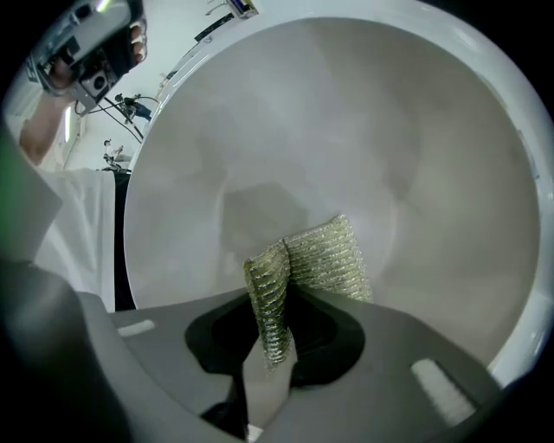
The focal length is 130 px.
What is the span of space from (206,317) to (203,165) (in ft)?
0.415

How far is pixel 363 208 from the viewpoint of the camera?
96 mm

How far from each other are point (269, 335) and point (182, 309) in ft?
0.239

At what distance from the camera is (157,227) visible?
123 millimetres

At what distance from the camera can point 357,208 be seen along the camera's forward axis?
0.096 m

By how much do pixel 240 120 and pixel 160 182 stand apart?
0.111 m

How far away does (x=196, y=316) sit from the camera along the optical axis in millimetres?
52

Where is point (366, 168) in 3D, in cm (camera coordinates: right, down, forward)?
(7.3, -4.3, 9.1)

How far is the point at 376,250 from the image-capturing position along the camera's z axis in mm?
97

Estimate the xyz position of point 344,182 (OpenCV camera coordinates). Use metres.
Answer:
(0.054, -0.030, 0.095)

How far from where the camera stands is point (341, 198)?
0.320 ft

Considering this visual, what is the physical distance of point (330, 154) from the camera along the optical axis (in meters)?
0.096

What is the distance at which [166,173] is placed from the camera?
115 millimetres

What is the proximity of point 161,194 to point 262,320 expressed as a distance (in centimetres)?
16.3

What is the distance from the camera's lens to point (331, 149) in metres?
0.095

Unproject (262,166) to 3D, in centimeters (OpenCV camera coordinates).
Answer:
(-1.3, -4.8, 11.1)
